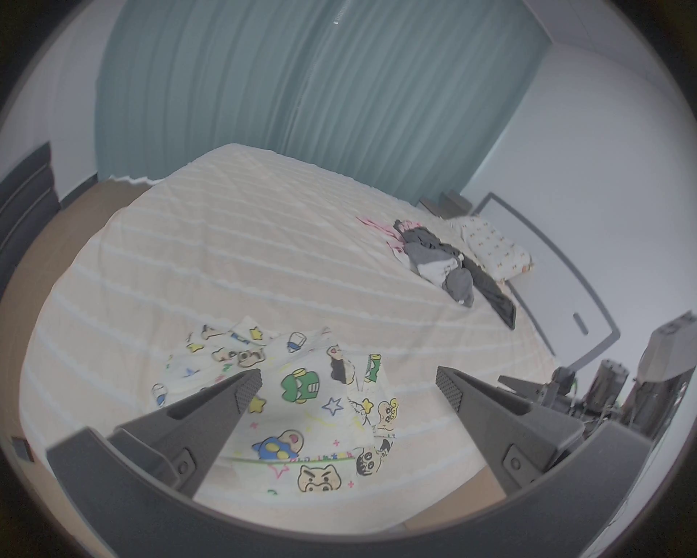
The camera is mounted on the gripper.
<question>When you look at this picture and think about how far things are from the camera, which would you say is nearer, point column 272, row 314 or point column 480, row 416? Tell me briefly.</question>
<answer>Point column 480, row 416 is nearer.</answer>
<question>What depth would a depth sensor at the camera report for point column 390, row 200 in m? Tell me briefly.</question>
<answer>I'd estimate 1.157 metres.</answer>
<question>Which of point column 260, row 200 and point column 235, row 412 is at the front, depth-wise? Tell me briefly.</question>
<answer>It's point column 235, row 412.</answer>
